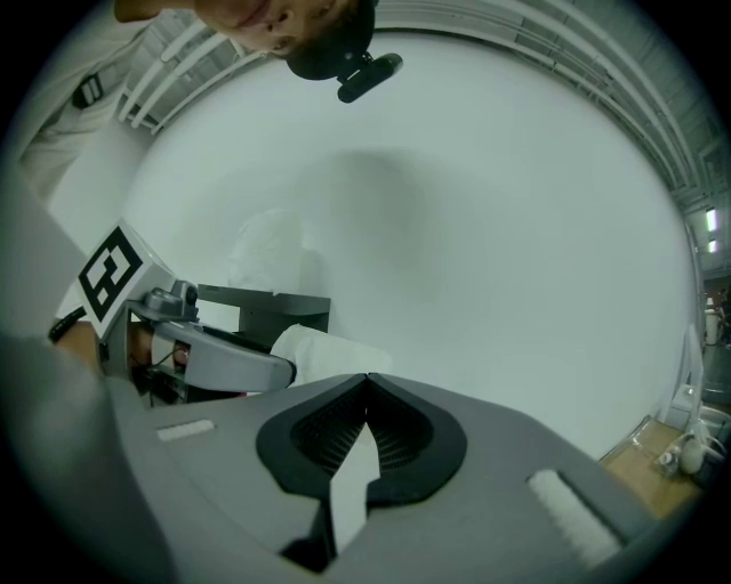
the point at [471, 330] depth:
21 cm
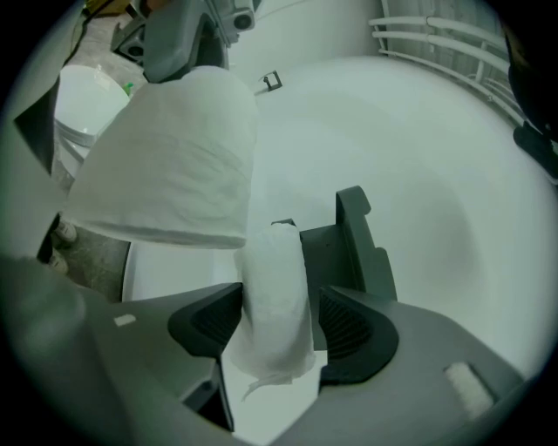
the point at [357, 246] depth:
8 cm
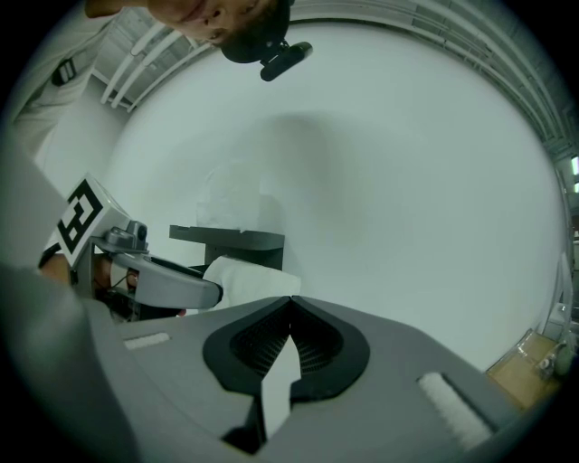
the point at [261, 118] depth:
26 cm
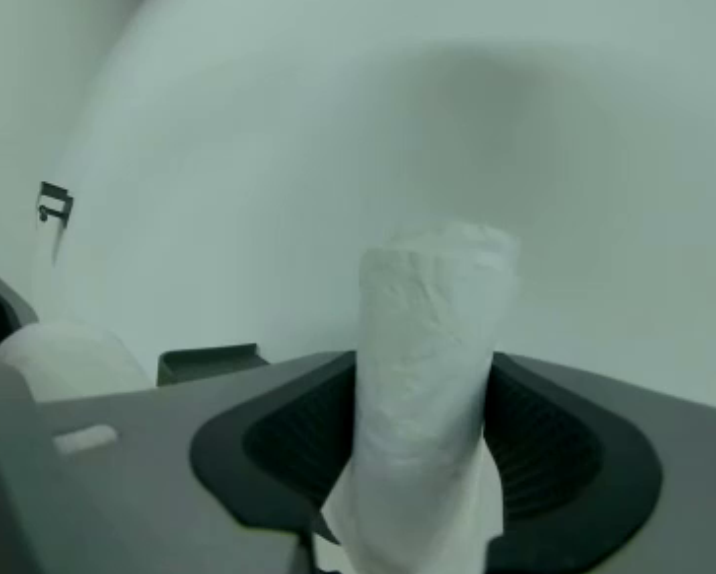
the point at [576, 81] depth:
13 cm
